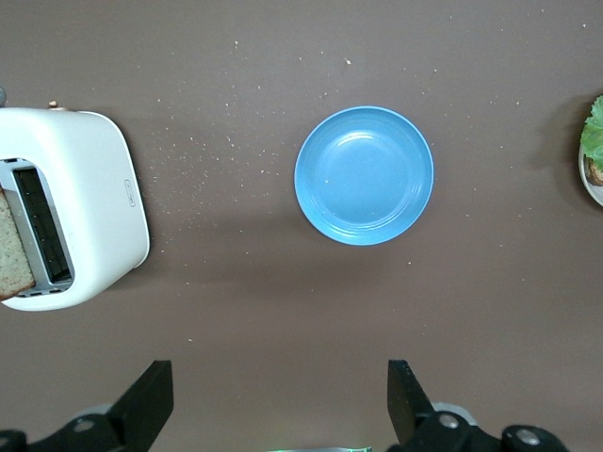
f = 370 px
### Which way should the toaster slide to reach the nearer side edge of the photo, right or left?
1. right 2. left
2

### Laying a cloth over one half of the frame, right or left, which half leaves the toaster covered?
1. right 2. left
2

